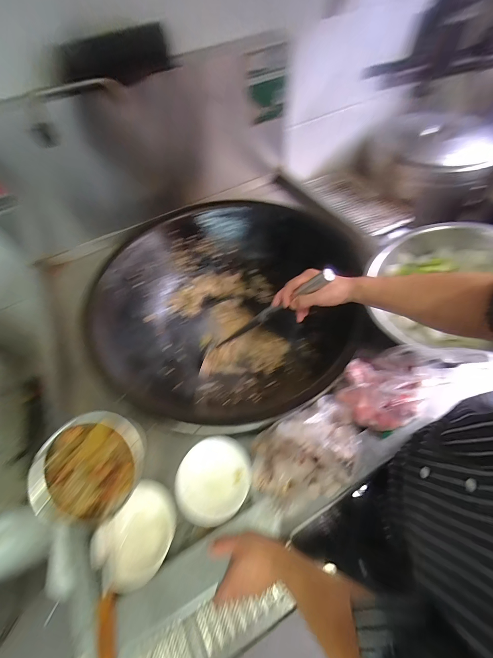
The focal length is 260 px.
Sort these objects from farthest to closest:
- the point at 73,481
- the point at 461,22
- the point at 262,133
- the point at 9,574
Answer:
the point at 262,133 > the point at 9,574 > the point at 461,22 > the point at 73,481

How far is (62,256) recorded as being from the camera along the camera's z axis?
39.55 inches

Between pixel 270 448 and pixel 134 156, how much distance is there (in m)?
1.164

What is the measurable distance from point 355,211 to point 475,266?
2.366 feet

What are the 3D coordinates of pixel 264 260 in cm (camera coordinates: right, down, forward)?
(7.3, -27.9, 108.6)

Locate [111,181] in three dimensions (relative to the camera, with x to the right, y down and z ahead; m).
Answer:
(-0.587, -0.639, 1.149)

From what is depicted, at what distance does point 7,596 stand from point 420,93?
8.854ft

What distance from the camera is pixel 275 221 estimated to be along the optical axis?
1014 millimetres

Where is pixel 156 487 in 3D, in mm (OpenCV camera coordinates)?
(-184, 325, 542)

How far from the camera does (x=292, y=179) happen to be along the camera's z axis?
121.0cm

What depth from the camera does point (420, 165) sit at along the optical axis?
1.033 meters

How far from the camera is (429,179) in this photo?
1.093 metres

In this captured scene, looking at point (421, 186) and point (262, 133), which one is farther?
point (262, 133)

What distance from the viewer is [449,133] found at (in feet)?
3.804

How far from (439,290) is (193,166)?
3.390 feet

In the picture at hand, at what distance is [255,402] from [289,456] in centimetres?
18.6

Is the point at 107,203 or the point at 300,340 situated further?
the point at 107,203

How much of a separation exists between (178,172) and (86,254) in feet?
1.636

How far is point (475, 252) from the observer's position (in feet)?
2.213

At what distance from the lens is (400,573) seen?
426 millimetres

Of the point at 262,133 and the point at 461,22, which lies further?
the point at 262,133

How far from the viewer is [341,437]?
21.36 inches

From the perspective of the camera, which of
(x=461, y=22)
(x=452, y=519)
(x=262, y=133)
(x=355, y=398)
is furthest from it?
(x=262, y=133)
